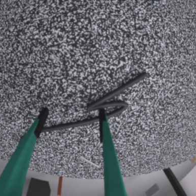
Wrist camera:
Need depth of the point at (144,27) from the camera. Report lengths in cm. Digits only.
9.9
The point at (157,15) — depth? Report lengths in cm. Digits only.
9.3
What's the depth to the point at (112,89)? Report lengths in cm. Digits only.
12.0
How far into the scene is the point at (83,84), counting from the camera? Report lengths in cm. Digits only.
11.4
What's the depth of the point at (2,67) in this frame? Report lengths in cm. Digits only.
9.2
